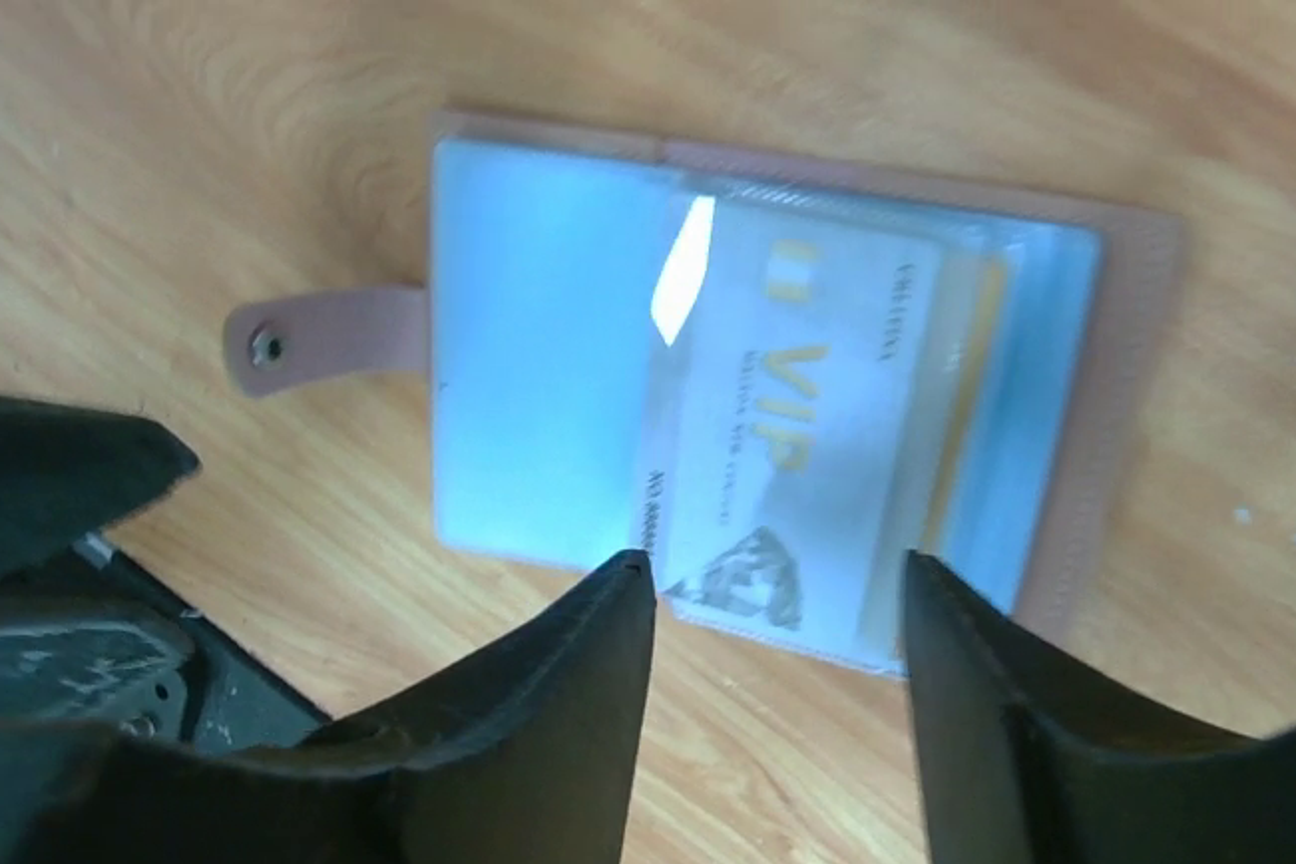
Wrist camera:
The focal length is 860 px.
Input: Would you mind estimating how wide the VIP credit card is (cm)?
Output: 5.4
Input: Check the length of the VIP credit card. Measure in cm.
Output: 9.2
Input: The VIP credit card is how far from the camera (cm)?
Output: 17.2
